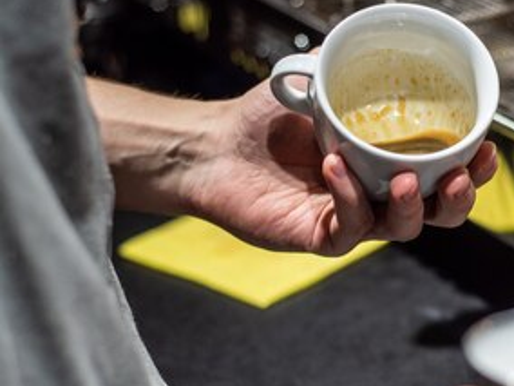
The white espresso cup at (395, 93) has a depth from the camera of 40.4 in.
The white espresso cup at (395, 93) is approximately 3.7 in in width.
